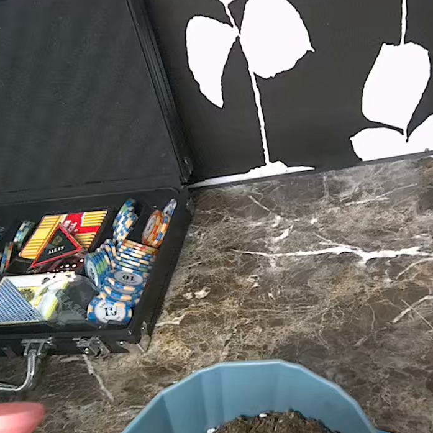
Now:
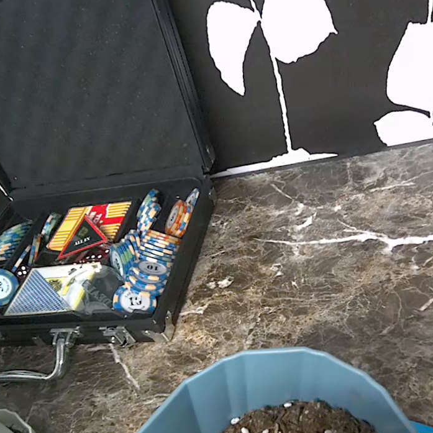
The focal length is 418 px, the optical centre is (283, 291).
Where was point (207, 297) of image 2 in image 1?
[184, 307]
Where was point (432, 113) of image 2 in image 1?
[405, 131]
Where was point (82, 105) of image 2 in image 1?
[58, 113]
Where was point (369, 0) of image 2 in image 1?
[345, 21]
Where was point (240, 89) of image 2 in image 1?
[218, 102]
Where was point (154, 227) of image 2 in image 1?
[130, 237]
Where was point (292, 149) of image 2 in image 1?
[269, 162]
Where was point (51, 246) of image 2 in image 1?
[24, 254]
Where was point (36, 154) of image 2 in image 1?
[10, 161]
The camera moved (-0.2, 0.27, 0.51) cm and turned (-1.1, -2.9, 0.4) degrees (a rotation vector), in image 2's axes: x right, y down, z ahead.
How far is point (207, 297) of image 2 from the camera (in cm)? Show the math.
Match in image 1: (184, 307)
Lens distortion: small
Without the rotation = (184, 307) rotated by (1.1, 2.9, -0.4) degrees = (206, 299)
Disparity in y = 299 − 297 = 2 px, too small to triangulate
Depth by eye ≈ 41.4 cm
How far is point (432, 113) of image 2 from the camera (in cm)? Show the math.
Match in image 1: (405, 131)
Lens distortion: small, but non-square pixels can throw off triangulation
Depth by eye ≈ 48.9 cm
